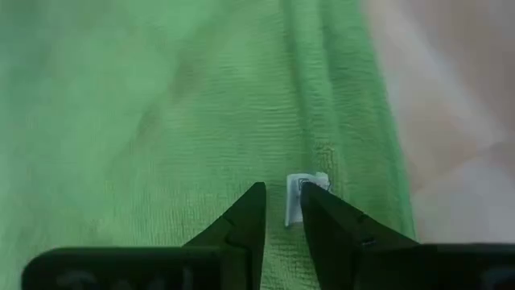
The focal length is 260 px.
Determine the lateral and vertical displacement of the end effector required to align it with the small white tag at (295, 178) in the tool frame. Use cm. Just the number. Count right and down as positive. (0.6, -0.2)
Should you shift left or right to be lined up with the green towel at (178, 100)? left
how far do the fingers have to go forward to get to the small white tag at (295, 178)
Use cm. Just the number. 0.8
State the up/down offset of the green towel at (178, 100) from the gripper's pointing line in the gripper's own frame. Use cm. Just the number. Positive means down. -3.1
